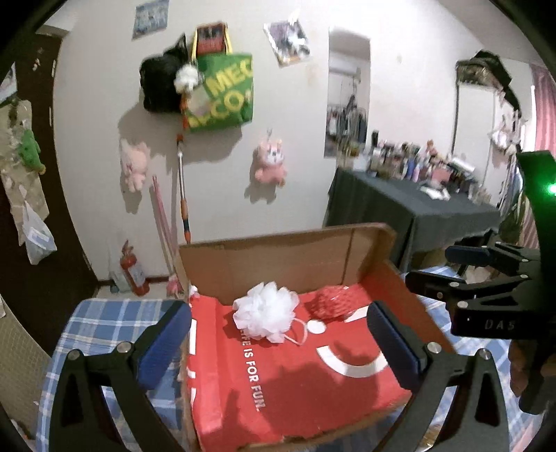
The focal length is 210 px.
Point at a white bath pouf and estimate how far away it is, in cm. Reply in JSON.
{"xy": [265, 315], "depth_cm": 29.0}
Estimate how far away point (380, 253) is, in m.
0.379
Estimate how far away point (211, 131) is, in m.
0.979
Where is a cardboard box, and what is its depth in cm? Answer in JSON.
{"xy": [285, 259], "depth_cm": 34.6}
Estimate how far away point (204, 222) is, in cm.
124.8
